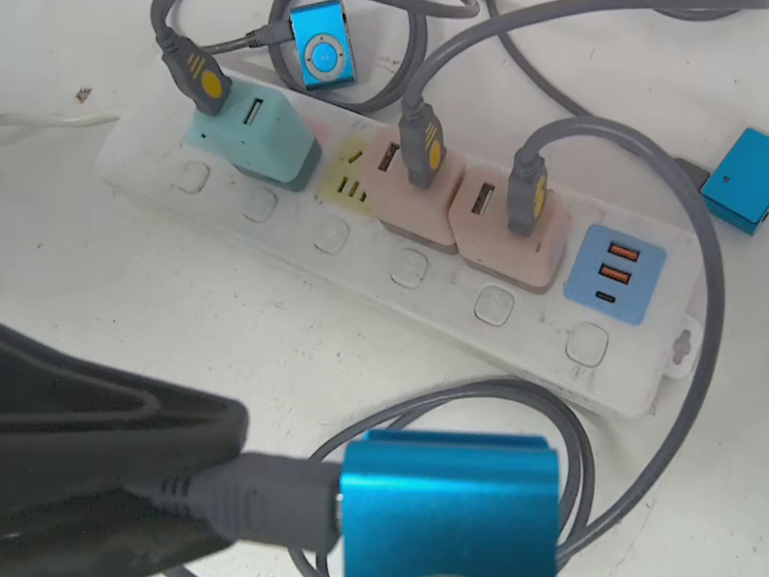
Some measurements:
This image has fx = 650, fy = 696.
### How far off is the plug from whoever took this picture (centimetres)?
9.3cm

